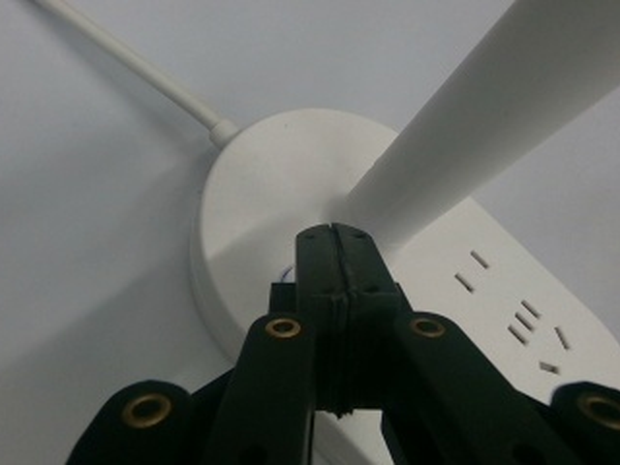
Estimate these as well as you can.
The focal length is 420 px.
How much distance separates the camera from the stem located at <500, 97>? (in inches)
2.9 in
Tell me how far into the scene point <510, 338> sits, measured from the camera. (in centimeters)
13.8 cm
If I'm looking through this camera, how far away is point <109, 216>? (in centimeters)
13.8 cm
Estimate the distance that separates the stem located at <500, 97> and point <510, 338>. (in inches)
3.6 in
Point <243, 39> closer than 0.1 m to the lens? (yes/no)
no
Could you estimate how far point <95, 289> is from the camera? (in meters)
0.127 m
